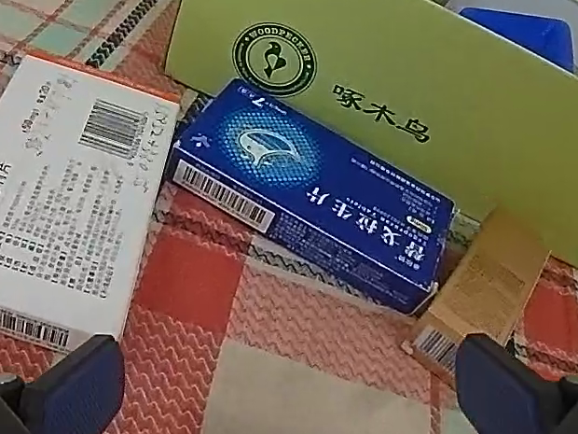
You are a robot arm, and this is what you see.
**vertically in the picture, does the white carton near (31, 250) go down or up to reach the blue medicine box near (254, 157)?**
up

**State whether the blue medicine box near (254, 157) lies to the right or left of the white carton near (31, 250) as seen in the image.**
right

